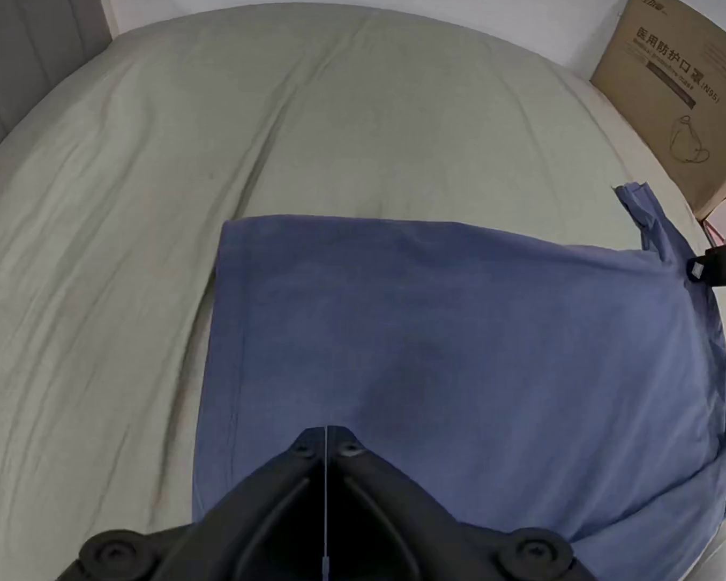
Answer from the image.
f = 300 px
Prompt: What distance is the spot at pixel (124, 497) from the camera at? A rough figure will do.
Response: It's 99 mm away.

Prompt: So how far away from us is the spot at pixel (69, 205) in this picture? A rough figure will do.
Response: Roughly 174 mm from the viewpoint.

Prompt: Please verify whether the lens is less than 80 mm from the spot at pixel (502, 442).
Response: No.

Prompt: Depth reading at the spot at pixel (472, 381)? A rough figure will do.
Response: 167 mm.

Prompt: Need depth of the spot at pixel (566, 216) from the camera. A rough figure will do.
Response: The depth is 249 mm.

Prompt: Depth-wise, how much farther is the spot at pixel (333, 37) than the spot at pixel (262, 291)? A rough figure will do.
Response: It's 218 mm deeper.

